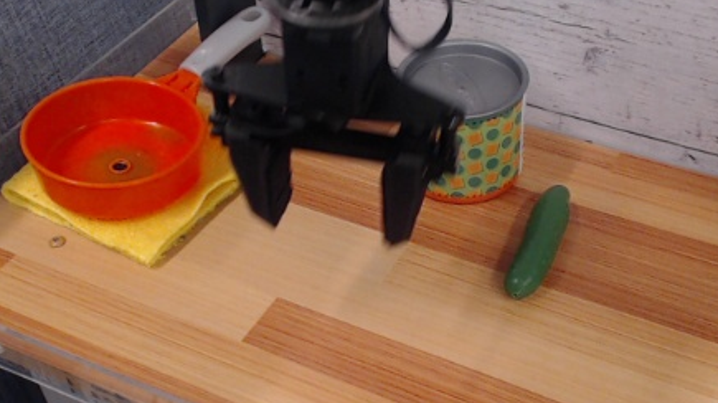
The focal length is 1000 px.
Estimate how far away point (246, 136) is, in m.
0.390
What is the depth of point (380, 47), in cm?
38.7
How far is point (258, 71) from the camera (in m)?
0.391
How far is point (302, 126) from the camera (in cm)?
39.7
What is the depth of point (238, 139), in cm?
39.1
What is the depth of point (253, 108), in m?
0.393
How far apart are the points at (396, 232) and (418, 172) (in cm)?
3.6
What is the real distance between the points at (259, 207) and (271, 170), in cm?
1.6
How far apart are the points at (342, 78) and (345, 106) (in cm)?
1.2
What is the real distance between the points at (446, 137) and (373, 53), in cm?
4.2
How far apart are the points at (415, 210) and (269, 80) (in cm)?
7.6
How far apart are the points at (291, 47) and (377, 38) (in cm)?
3.7
